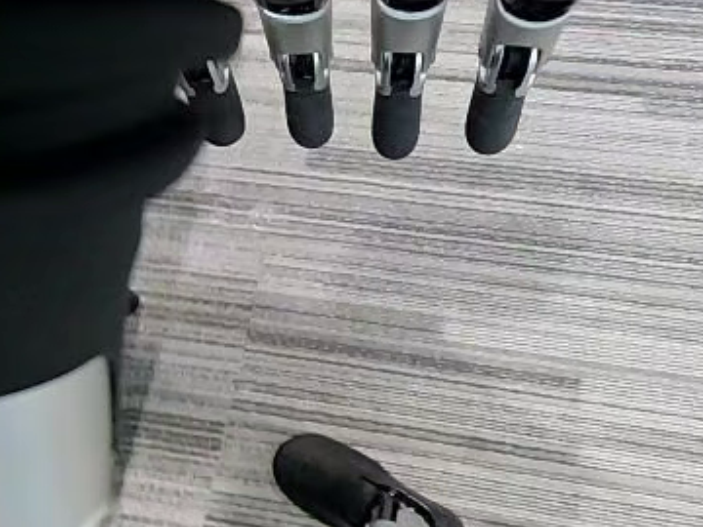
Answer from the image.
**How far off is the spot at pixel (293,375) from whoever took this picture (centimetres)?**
58.6

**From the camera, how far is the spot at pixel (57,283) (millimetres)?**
64

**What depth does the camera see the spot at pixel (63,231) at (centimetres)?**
6.3

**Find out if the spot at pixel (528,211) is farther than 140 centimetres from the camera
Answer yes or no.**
No.

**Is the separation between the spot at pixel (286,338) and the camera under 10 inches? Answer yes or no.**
No.

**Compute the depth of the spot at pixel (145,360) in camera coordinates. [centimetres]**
60.3

